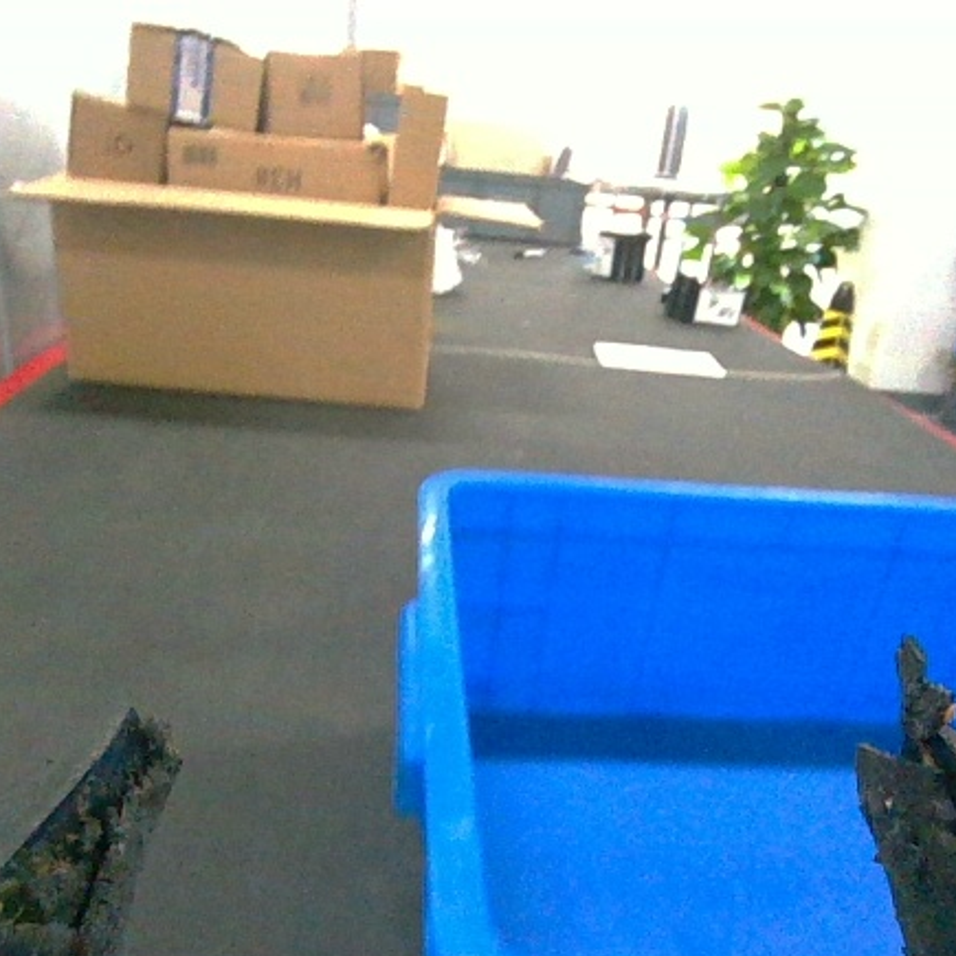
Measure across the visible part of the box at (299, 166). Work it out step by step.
Physical span: about 25.7 cm
Endpoints: (168, 156), (385, 174)
Span in pixels = sqrt((385 - 168)^2 + (174 - 156)^2) = 218 px
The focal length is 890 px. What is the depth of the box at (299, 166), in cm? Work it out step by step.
Depth = focal length * physical span / span in pixels = 890 * 25.7 / 218 = 104.9 cm
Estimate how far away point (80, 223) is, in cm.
103.6
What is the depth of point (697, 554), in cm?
51.6
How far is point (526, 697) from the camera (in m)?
0.557
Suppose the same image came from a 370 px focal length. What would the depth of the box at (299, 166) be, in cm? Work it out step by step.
Depth = focal length * physical span / span in pixels = 370 * 25.7 / 218 = 43.6 cm
